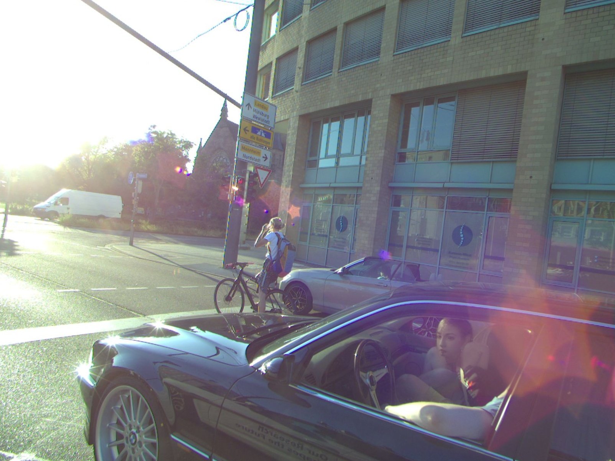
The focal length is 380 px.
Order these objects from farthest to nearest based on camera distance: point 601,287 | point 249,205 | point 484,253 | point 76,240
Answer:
point 249,205, point 76,240, point 484,253, point 601,287

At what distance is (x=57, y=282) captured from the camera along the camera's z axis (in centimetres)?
766

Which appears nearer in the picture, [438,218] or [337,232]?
[438,218]

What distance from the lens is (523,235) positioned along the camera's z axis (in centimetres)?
1077

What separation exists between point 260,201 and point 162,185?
1633cm

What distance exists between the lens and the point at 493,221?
12074 millimetres

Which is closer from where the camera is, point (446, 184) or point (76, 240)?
point (446, 184)

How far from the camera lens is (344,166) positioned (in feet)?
65.0

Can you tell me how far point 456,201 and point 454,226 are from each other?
2086 millimetres

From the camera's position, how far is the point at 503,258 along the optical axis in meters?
11.8

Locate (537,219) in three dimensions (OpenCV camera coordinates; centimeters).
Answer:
(655, -28, 1057)

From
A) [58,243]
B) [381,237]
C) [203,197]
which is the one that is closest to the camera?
[381,237]

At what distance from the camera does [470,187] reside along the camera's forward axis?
12333 millimetres

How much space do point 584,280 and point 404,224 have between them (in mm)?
5830

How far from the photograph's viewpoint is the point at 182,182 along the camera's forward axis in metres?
63.2

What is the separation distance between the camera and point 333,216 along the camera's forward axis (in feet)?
56.2

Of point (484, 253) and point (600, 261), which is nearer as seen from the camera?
point (600, 261)

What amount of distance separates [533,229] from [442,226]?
302 centimetres

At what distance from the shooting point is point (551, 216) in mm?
10965

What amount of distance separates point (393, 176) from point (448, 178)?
221 cm

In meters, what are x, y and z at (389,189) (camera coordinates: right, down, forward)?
(3.20, -1.51, 14.65)

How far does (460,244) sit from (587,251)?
3528 mm

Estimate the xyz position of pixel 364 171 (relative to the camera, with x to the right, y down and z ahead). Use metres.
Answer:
(2.39, -2.36, 15.88)
